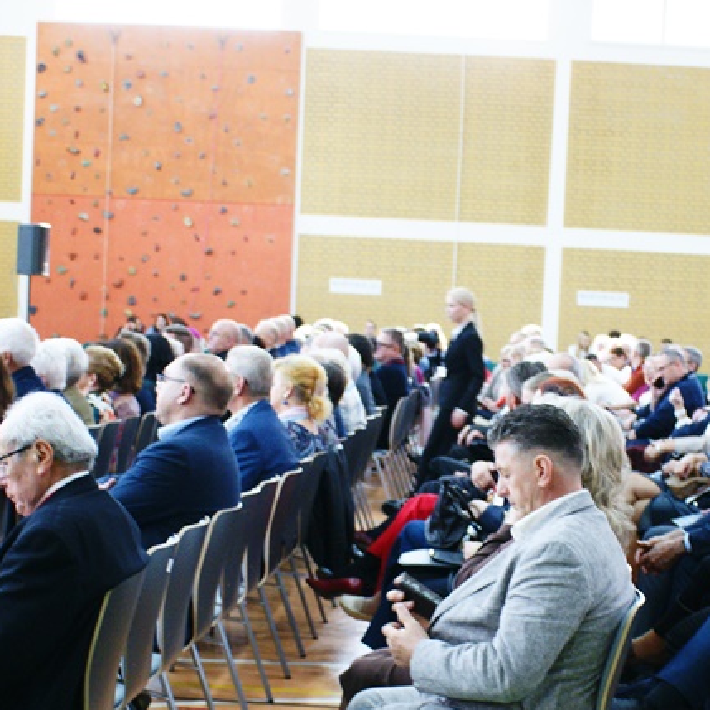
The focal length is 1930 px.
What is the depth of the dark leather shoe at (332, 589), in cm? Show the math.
Edge pixels: (307, 584), (366, 584)
Actual span across the line of sight ≈ 26.6 cm
Apparent span = 366 - 307 = 59 px
Depth = focal length · actual span / apparent span = 1930 · 26.6 / 59 = 870.1 cm
